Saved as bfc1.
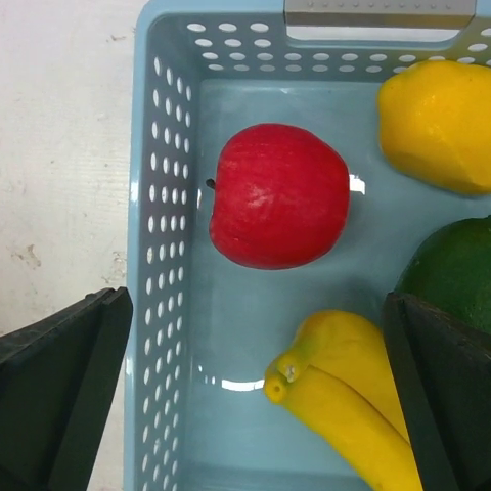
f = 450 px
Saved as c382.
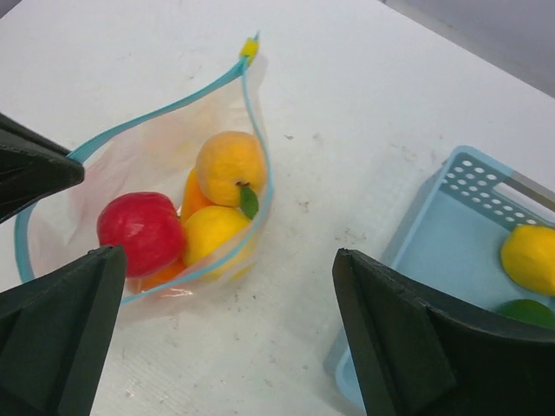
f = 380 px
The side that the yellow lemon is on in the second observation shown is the right.
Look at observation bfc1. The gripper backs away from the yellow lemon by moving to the left.
